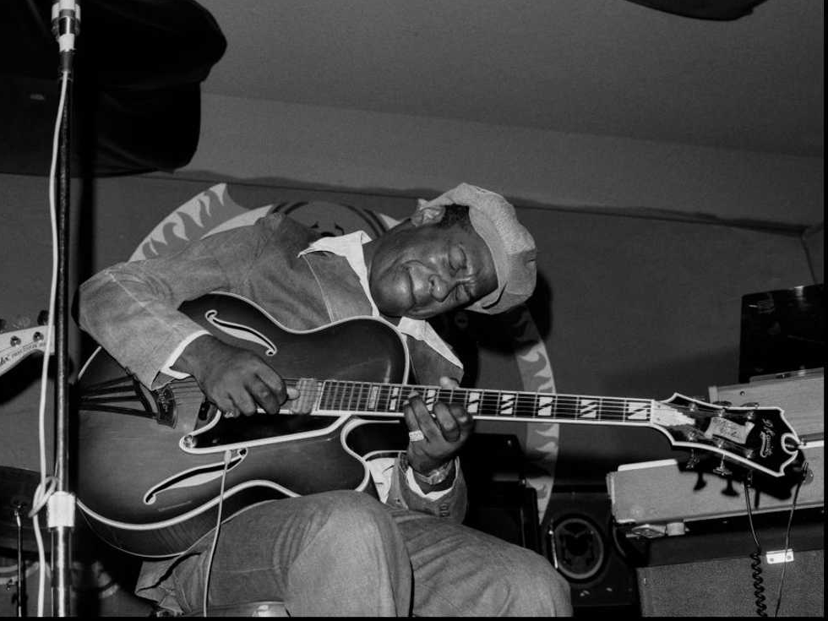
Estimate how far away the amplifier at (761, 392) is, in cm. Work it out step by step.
Edge pixels: (708, 397), (824, 383)
Real size ≈ 30.5 cm
Apparent size = sqrt((824 - 708)^2 + (397 - 383)^2) = 117 px
Focal length ≈ 940 px
Depth = focal length * real size / apparent size = 940 * 30.5 / 117 = 245.0 cm
